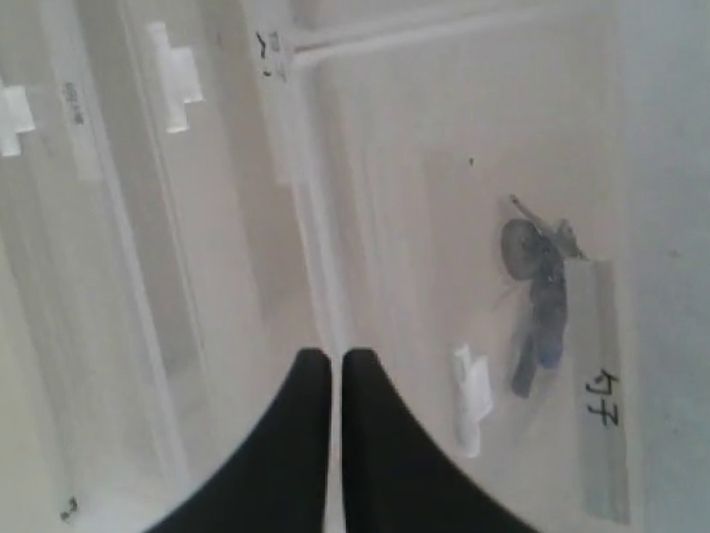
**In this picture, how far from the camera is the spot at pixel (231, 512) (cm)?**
6.9

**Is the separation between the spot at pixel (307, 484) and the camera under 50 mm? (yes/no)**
No.

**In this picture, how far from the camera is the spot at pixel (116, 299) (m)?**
0.272

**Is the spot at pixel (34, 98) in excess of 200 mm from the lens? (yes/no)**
Yes.

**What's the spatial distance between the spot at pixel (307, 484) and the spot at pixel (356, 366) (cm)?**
3.5

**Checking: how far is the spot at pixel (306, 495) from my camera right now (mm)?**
73

